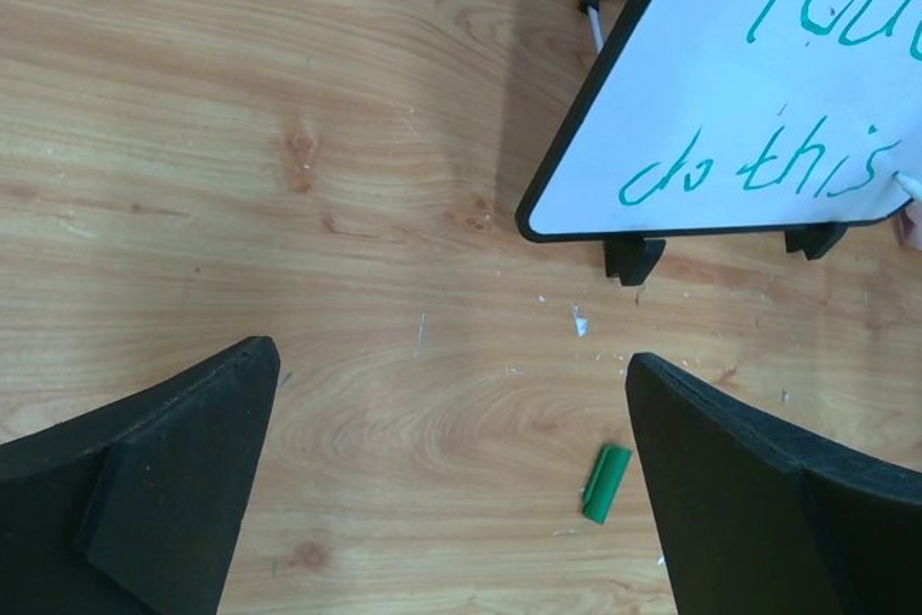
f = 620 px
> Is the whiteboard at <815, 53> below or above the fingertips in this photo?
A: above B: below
A
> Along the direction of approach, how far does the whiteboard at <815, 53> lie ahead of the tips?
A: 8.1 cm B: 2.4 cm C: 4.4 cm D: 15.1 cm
D
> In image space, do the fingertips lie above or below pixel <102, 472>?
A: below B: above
B
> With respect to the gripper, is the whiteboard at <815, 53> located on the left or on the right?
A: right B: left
A
